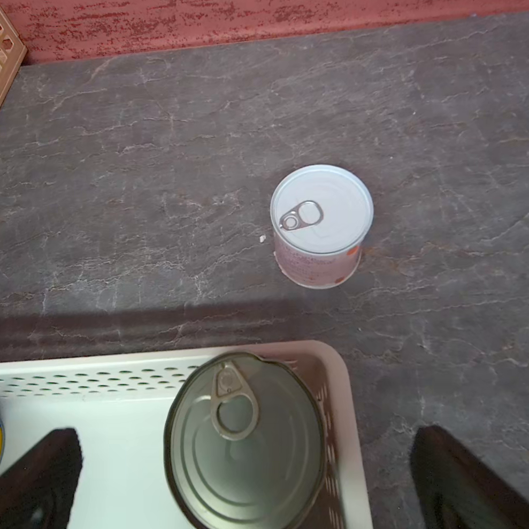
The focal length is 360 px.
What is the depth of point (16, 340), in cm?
32.4
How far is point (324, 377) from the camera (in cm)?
20.0
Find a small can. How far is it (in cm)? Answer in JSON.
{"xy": [322, 205], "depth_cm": 27.2}
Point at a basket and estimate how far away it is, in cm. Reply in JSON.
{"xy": [108, 397], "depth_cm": 28.0}
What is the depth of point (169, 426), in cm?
17.2
